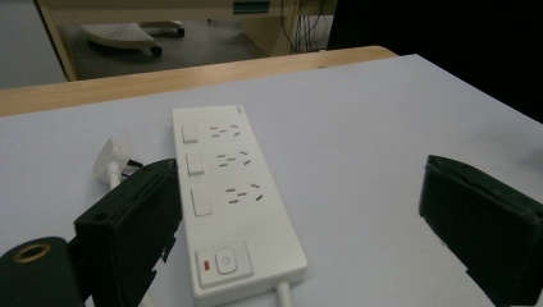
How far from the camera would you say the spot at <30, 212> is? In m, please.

around 0.231 m

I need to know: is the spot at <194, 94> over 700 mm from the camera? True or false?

false

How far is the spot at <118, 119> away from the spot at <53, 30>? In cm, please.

around 117.0 cm

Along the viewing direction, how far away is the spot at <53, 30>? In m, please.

around 1.131 m

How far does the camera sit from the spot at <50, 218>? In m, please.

around 0.230 m

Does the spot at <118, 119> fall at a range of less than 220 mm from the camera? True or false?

false

